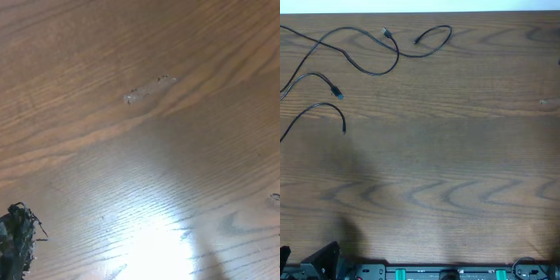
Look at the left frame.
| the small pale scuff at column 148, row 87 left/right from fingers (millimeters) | 7 to the left |
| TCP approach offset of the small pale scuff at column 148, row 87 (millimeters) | 297 |
